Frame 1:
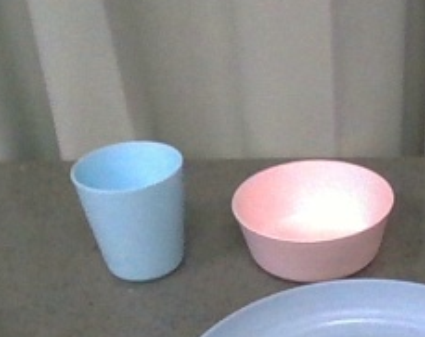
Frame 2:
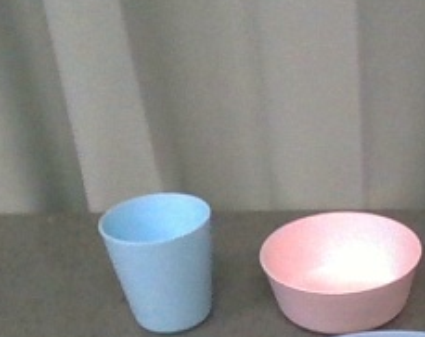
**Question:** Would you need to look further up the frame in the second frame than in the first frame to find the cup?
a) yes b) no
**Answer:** b)

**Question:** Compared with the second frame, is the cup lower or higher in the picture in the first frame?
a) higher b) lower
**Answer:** a)

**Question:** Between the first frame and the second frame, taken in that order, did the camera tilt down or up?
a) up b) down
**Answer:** a)

